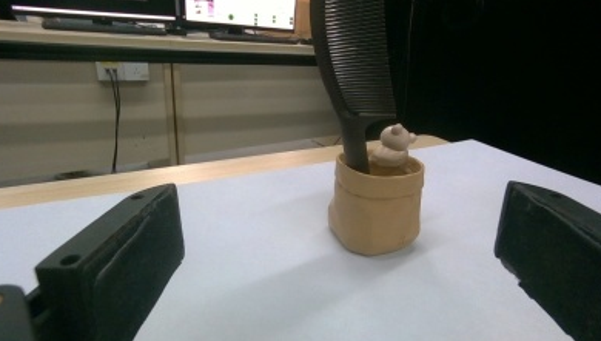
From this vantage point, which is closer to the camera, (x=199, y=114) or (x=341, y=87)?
(x=341, y=87)

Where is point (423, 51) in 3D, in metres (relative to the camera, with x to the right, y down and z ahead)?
(0.538, -0.520, 1.460)

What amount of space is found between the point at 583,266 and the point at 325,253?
0.764ft

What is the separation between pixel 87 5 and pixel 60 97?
1.684 feet

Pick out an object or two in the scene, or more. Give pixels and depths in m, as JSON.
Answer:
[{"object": "small tan pouch-like cup", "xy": [376, 205], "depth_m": 0.268}, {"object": "small beige figurine", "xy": [392, 145], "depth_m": 0.301}, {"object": "black comb", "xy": [355, 59], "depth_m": 0.227}]

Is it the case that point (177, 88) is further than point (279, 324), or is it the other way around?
point (177, 88)

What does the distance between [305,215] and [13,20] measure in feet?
5.342

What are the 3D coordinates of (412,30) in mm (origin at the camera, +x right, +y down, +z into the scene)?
(470, -590, 1401)

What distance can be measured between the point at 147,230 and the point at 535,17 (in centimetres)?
141.2

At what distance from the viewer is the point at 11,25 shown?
3.853 ft

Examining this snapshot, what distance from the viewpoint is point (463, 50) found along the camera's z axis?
55.90 inches

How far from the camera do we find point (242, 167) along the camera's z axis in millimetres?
491

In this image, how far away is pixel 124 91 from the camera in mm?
1270

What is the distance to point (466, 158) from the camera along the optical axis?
1.805 feet

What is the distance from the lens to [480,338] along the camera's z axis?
0.724 feet

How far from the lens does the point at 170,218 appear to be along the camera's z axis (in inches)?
3.36

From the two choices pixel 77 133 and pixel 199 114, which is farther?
pixel 199 114

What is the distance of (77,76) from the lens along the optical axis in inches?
46.15
